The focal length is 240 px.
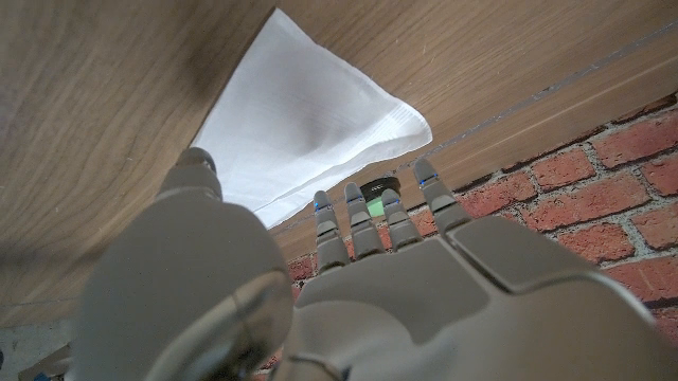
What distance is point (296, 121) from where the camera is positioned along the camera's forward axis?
8.09 inches

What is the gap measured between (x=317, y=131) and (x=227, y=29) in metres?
0.109

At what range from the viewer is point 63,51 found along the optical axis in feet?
0.386

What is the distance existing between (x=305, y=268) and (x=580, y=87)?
68.6 cm

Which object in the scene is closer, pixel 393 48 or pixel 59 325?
pixel 393 48

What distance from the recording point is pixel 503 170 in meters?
0.523

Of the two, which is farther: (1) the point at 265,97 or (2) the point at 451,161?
(2) the point at 451,161

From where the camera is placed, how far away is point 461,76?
216 millimetres

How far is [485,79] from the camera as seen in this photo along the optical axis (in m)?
0.230

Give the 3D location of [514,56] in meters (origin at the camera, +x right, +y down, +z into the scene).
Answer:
(0.163, -0.116, 0.213)

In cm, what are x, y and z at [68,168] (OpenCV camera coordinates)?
(-20.7, -2.0, 18.4)

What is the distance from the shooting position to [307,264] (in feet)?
2.429

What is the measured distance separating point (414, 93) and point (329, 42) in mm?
102

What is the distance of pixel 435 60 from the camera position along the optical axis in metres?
0.191

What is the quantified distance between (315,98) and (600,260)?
1.915 ft

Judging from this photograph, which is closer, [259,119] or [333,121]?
[259,119]

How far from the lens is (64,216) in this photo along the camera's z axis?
235 millimetres

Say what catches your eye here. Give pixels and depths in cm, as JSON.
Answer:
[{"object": "cloth", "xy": [307, 126], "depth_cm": 21.6}, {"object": "button", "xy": [373, 193], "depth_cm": 38.3}]
